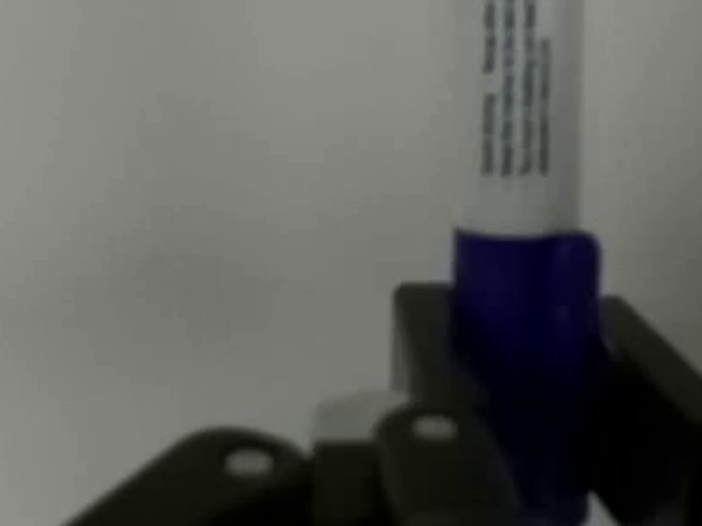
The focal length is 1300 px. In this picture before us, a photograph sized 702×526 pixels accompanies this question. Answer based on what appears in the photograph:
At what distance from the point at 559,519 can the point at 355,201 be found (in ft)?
0.270

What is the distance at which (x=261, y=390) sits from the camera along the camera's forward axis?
0.771 feet

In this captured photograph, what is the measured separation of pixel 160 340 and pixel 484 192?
0.309 ft

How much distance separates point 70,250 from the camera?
231 millimetres

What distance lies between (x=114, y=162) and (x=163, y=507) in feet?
0.400

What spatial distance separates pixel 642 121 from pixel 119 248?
93mm

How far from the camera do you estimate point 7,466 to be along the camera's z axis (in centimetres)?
24.3

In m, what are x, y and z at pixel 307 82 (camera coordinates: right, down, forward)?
(-0.008, -0.031, 0.220)

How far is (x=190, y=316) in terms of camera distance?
232mm

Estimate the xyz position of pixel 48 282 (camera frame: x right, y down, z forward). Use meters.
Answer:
(-0.055, 0.004, 0.233)

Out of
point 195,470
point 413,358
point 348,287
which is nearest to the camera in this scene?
point 195,470

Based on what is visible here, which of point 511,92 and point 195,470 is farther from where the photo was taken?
point 511,92

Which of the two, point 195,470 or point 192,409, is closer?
point 195,470

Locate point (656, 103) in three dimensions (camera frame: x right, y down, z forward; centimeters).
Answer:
(5.0, -2.6, 21.7)

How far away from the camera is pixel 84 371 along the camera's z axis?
237 mm

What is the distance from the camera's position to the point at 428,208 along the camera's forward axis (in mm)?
224

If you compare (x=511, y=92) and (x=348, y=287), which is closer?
(x=511, y=92)

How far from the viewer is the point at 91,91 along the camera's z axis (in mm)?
223

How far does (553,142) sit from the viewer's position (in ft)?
0.514

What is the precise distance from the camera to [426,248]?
0.226 m

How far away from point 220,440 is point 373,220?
4.15 inches

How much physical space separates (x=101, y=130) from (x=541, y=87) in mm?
96

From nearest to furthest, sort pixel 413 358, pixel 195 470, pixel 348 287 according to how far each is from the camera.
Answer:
pixel 195 470 < pixel 413 358 < pixel 348 287
